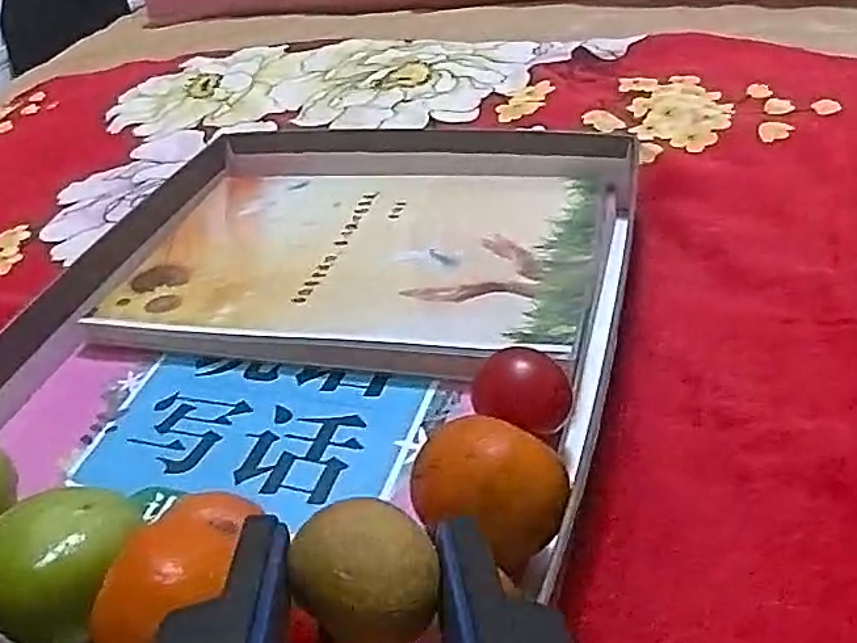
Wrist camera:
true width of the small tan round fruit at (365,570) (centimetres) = 2.3
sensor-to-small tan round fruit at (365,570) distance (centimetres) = 10.9
